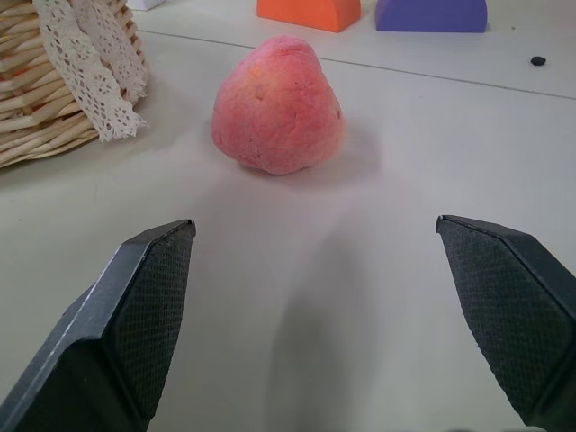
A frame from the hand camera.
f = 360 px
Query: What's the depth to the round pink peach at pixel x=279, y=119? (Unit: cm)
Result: approximately 16.0 cm
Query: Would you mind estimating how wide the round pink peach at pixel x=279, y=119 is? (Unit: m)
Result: approximately 0.063 m
